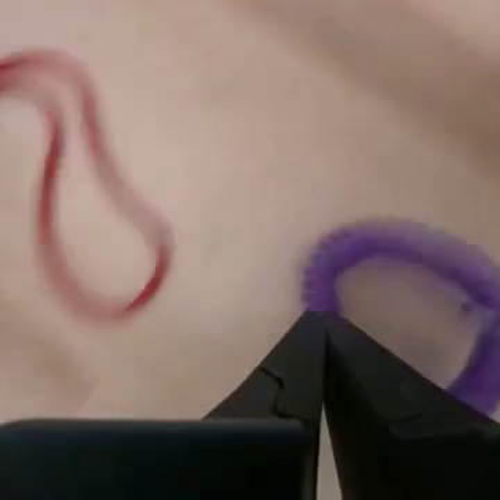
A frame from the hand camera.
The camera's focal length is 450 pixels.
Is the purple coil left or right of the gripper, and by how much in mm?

Right by 20 mm.

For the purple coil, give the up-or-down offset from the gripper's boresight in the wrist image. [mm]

Up by 16 mm.

